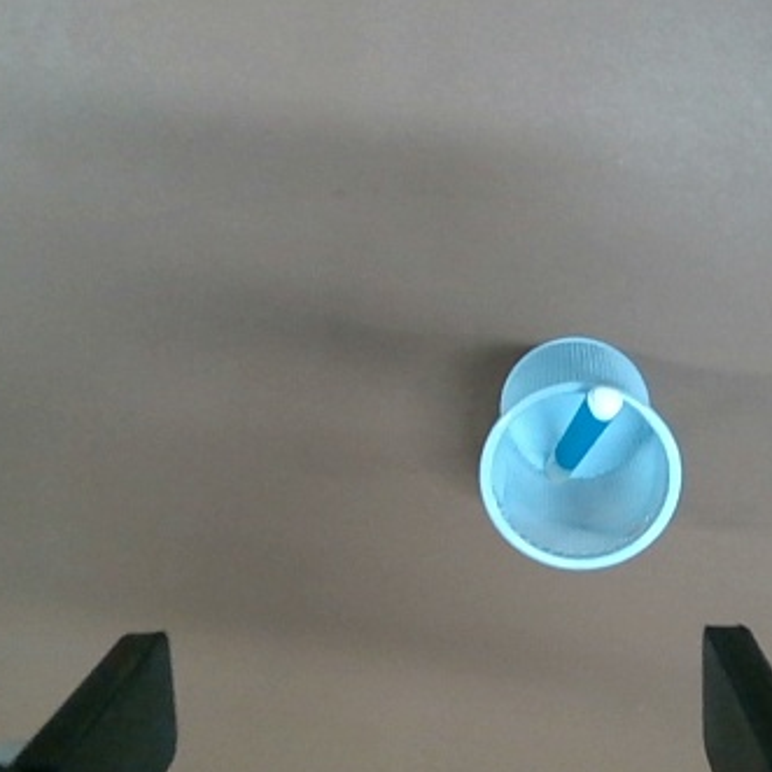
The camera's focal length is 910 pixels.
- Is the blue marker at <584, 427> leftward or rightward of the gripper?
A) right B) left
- A) right
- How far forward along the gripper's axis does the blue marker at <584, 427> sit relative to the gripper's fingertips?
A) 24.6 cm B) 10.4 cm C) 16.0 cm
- A) 24.6 cm
